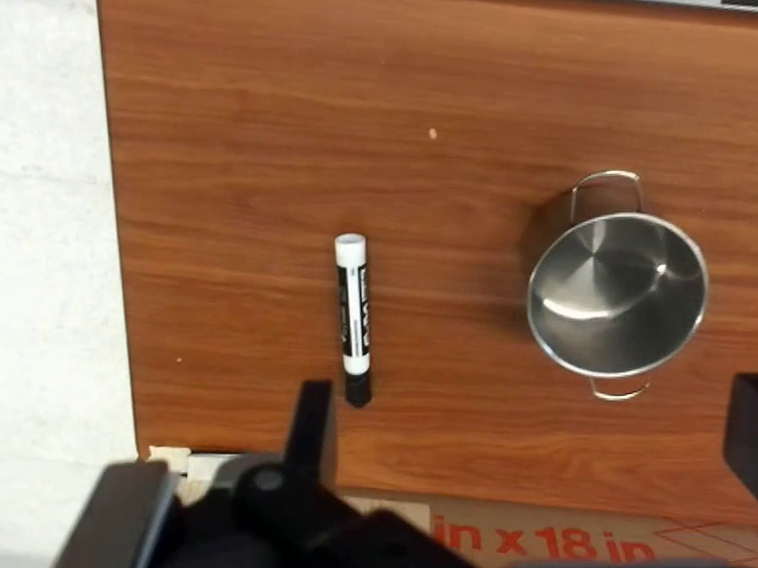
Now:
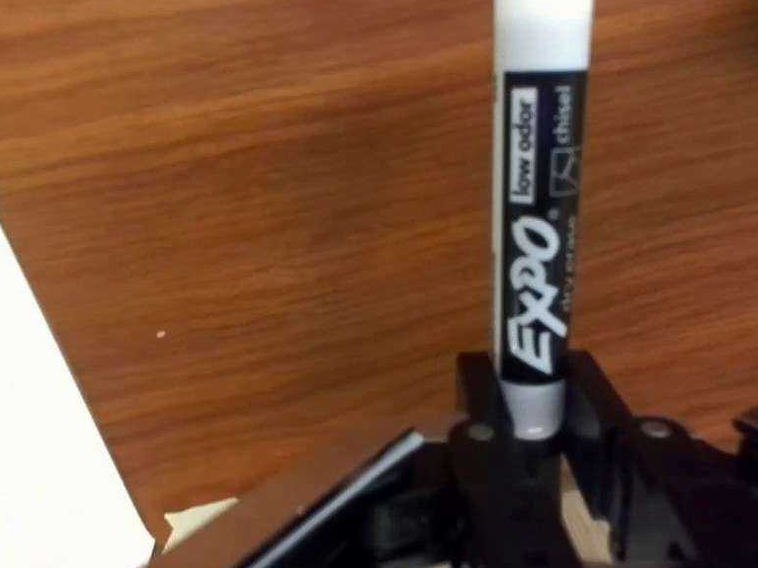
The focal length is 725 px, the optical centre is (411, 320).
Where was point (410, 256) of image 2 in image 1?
[307, 361]
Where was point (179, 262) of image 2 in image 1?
[199, 332]
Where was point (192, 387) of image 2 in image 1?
[185, 388]
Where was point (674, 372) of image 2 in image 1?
[424, 453]
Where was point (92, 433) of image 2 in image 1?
[128, 394]
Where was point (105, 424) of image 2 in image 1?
[136, 392]
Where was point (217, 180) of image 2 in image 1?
[229, 304]
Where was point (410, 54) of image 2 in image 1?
[328, 281]
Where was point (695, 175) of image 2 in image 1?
[447, 366]
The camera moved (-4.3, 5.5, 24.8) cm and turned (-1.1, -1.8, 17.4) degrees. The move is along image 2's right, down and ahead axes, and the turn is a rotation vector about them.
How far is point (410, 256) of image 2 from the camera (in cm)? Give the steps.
In image 1: (307, 361)
Lens distortion: small
Corrected for the turn = (307, 361) rotated by (1.1, 1.8, -17.4) degrees = (345, 373)
Disparity in y = 373 - 256 = 117 px
Pixels from centre = 373 - 320 = 53 px
Depth = (focal length * move down - pixels from centre * move ahead) / disparity = (725 * 5.5 - 53 * 24.8) / 117 = (3987.5 - 1314.4) / 117 = 2673.1 / 117 = 22.8 cm
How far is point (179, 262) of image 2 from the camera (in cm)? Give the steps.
In image 1: (199, 332)
Lens distortion: small
Corrected for the turn = (199, 332) rotated by (1.1, 1.8, -17.4) degrees = (234, 377)
Disparity in y = 377 - 262 = 115 px
Pixels from centre = 377 - 320 = 57 px
Depth = (focal length * move down - pixels from centre * move ahead) / disparity = (725 * 5.5 - 57 * 24.8) / 115 = (3987.5 - 1413.6) / 115 = 2573.9 / 115 = 22.4 cm
